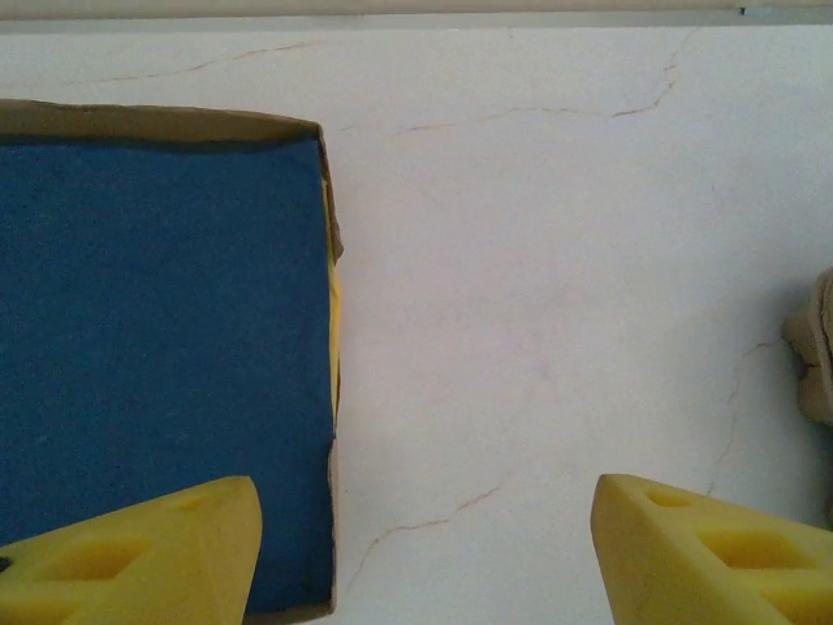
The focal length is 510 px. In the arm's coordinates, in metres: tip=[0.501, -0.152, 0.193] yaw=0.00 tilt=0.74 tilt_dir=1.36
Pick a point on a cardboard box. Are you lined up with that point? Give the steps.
Cardboard box: at (27, 123)
Where the gripper would land if lowered vertically: (360, 472)
Gap right in the image ~ -0.149 m
Gap up in the image ~ 0.146 m
Image right, in the arm's axes = (cos(yaw), sin(yaw)) = (cos(0.00), sin(0.00)) = (1.000, 0.000)
Image up, in the arm's axes = (-sin(yaw), cos(yaw)) = (0.000, 1.000)
Move = gap right * image right + gap up * image up = -0.149 * (1.000, 0.000) + 0.146 * (0.000, 1.000) = (-0.149, 0.146) m
Goal = tip + move = (0.501, -0.152) + (-0.149, 0.146) = (0.352, -0.006) m
Distance to move = sqrt((-0.149)**2 + 0.146**2) = 0.209 m
Lined up (within 0.02 m)? 0.209 >= 0.02, so no
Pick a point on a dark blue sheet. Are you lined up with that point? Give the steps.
Dark blue sheet: at (165, 293)
Where the gripper would land if lowered vertically: (360, 472)
Gap right in the image ~ -0.088 m
Gap up in the image ~ 0.075 m
Image right, in the arm's axes = (cos(yaw), sin(yaw)) = (cos(0.00), sin(0.00)) = (1.000, 0.000)
Image up, in the arm's axes = (-sin(yaw), cos(yaw)) = (0.000, 1.000)
Move = gap right * image right + gap up * image up = -0.088 * (1.000, 0.000) + 0.075 * (0.000, 1.000) = (-0.088, 0.075) m
Goal = tip + move = (0.501, -0.152) + (-0.088, 0.075) = (0.413, -0.077) m
Distance to move = sqrt((-0.088)**2 + 0.075**2) = 0.116 m
Lined up (within 0.02 m)? 0.116 >= 0.02, so no
